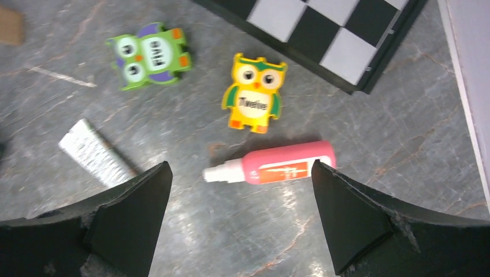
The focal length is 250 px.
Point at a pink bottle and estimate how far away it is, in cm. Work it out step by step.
Location: (281, 164)
Edges: (203, 175), (334, 155)
Span in the image = √((334 - 203)² + (175 - 155)²) = 133 px
Physical span ≈ 12.5 cm
Depth = focal length × physical span / span in the image = 250 × 12.5 / 133 = 23.5 cm
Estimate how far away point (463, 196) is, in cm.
27.4
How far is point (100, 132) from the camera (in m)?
0.255
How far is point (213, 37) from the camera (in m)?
0.243
